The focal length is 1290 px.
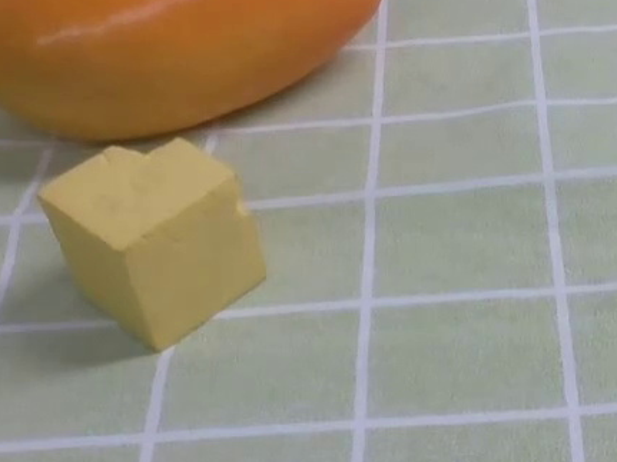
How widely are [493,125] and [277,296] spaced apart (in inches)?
3.46

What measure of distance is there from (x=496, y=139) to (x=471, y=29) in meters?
0.058

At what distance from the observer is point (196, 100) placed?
0.379m

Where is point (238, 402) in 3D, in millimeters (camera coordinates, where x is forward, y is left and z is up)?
(307, 17, -41)

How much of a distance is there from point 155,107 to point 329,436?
0.415ft

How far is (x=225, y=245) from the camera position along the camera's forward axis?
1.060ft

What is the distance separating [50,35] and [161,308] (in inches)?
3.75

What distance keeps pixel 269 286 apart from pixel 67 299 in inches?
2.09

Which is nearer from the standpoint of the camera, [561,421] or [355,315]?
[561,421]

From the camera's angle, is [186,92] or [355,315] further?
[186,92]

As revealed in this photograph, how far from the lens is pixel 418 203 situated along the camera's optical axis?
35.2 centimetres

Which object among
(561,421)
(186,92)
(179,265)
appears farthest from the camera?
(186,92)

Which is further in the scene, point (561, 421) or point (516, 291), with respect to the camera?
point (516, 291)

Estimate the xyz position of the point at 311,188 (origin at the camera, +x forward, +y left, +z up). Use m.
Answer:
(0.364, -0.001, 0.012)

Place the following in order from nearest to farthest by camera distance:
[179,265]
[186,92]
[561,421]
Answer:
[561,421] → [179,265] → [186,92]

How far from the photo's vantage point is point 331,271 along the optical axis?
33.6 centimetres

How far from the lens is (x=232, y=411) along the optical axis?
30.5 centimetres

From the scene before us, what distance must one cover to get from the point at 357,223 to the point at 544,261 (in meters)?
0.053

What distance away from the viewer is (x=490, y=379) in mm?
300

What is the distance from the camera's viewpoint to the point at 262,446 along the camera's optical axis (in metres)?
0.295

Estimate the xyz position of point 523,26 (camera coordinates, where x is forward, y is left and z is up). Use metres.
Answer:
(0.409, -0.068, 0.065)

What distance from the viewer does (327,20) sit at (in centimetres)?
38.3

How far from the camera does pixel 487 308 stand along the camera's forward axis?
318mm
